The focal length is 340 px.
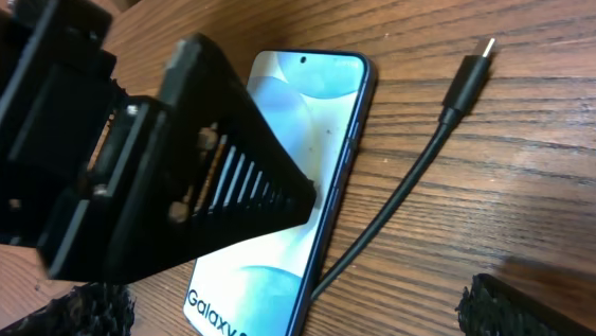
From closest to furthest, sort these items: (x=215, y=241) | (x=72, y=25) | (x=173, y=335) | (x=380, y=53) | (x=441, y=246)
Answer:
(x=72, y=25), (x=215, y=241), (x=441, y=246), (x=380, y=53), (x=173, y=335)

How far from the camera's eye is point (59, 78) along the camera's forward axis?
0.085 metres

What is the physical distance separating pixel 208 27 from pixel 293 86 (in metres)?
0.103

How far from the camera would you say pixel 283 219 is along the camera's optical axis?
0.432ft

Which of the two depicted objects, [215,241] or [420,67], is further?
[420,67]

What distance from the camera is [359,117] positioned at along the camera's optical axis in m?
0.147

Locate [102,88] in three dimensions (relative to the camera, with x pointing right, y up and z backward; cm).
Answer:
(-5.3, 2.1, -9.2)

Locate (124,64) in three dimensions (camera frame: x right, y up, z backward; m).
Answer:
(-0.150, 0.090, -0.296)

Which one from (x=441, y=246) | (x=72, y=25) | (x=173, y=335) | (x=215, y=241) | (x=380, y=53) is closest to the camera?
(x=72, y=25)

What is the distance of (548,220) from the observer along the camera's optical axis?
0.109 meters

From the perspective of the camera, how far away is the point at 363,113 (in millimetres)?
148

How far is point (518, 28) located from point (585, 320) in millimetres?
98

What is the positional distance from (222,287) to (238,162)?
0.094 meters

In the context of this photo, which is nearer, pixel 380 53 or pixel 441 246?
pixel 441 246

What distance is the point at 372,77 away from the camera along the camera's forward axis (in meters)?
0.147

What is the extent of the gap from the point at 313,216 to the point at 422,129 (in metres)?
0.058

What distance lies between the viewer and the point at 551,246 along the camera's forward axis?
4.25 inches

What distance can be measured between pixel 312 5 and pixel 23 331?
0.172 m

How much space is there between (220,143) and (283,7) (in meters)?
0.119

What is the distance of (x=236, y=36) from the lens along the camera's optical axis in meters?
0.212

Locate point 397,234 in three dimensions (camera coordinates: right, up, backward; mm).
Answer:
(40, -27, -138)

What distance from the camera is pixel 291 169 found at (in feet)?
0.427

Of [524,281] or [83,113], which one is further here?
[524,281]
